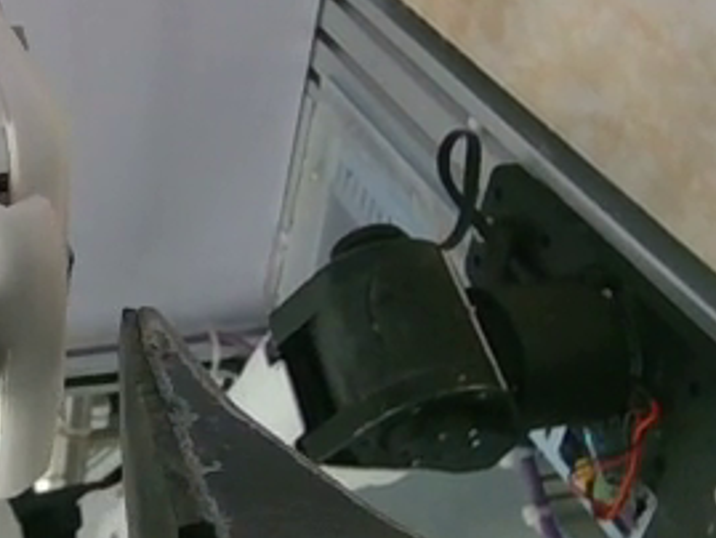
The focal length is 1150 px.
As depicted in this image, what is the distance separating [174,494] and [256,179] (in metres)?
0.724

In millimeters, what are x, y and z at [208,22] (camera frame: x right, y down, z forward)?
(-93, -154, 713)

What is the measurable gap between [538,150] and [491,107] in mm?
42

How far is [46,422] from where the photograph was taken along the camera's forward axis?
0.148 metres

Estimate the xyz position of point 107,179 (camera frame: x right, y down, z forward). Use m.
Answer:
(-0.166, -0.058, 0.753)

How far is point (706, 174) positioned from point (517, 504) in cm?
21.1

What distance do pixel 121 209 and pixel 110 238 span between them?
0.026 metres

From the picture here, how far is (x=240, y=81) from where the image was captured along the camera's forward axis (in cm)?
75.1

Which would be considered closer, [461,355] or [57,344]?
[57,344]

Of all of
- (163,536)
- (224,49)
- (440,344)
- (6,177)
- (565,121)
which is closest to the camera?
(163,536)

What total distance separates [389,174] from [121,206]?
193 mm

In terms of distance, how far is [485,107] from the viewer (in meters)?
0.595

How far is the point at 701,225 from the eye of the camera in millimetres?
489

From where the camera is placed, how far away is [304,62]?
76.3cm

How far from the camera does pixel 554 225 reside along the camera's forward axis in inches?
21.70

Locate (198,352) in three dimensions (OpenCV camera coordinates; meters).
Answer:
(-0.120, 0.063, 0.865)

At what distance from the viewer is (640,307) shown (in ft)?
1.679

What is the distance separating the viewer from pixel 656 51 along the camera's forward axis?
0.498 m

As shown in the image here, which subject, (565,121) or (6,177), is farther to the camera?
(565,121)

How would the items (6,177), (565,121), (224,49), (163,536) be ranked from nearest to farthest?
(163,536) < (6,177) < (565,121) < (224,49)

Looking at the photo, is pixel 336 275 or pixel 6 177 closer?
pixel 6 177

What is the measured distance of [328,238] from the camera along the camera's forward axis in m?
0.775

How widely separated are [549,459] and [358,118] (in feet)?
0.793
